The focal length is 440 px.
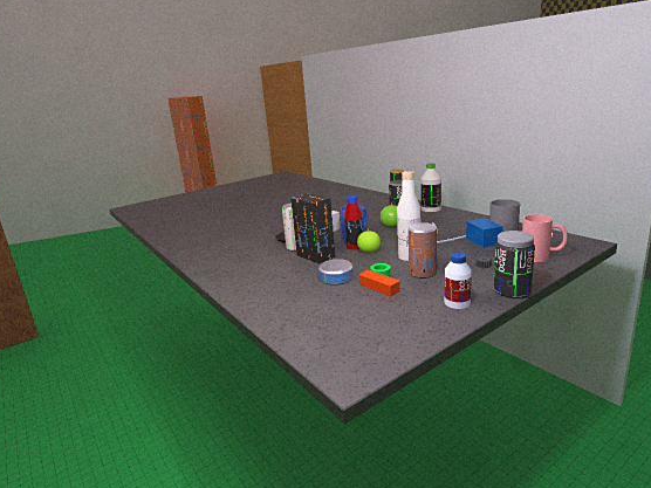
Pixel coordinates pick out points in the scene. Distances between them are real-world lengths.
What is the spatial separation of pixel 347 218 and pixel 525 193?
27.78 inches

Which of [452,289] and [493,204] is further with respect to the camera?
[493,204]

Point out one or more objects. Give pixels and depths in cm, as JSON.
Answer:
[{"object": "bottle", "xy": [406, 213], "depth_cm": 112.5}, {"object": "jar", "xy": [514, 263], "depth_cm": 91.1}]

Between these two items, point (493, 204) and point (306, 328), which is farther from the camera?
point (493, 204)

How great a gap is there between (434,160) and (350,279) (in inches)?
36.92

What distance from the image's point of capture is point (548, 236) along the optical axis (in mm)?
1081

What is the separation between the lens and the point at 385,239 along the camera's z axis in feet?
4.37

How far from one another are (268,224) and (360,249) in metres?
0.43

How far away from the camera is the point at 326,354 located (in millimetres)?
812

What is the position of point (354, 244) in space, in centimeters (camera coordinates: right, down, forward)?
(8.3, -0.1, 126.6)

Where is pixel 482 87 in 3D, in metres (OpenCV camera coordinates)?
(0.559, -0.556, 1.550)

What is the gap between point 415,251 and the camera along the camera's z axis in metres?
1.05

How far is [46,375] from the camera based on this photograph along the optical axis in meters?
1.90

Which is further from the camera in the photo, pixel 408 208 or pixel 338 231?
pixel 338 231

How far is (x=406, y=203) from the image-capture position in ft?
3.68

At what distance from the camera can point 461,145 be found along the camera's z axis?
1.69 metres

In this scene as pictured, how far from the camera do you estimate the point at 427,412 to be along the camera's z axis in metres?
1.52

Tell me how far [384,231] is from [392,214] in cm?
5.9
